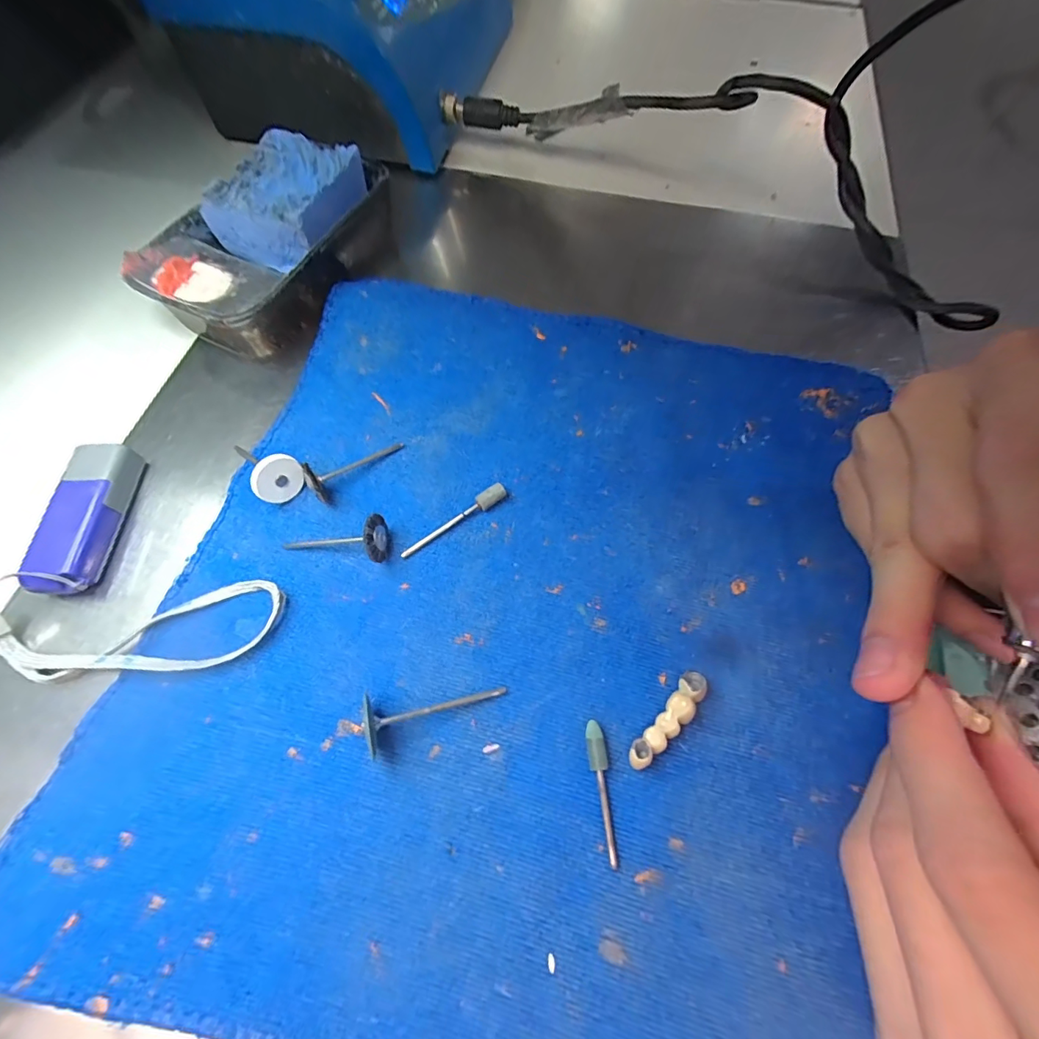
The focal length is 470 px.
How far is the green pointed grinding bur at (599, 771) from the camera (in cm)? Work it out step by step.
Opposite edges: (589, 720), (618, 867)
Real size ≈ 4.8 cm
Size in the image = √((618 - 589)² + (867 - 720)²) = 150 px
Distance = focal length · real size / size in the image = 470 · 4.8 / 150 = 15.0 cm
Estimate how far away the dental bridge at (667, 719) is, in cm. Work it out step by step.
Opposite edges: (703, 675), (634, 769)
Real size ≈ 3.9 cm
Size in the image = √((703 - 634)² + (769 - 675)²) = 117 px
Distance = focal length · real size / size in the image = 470 · 3.9 / 117 = 15.7 cm
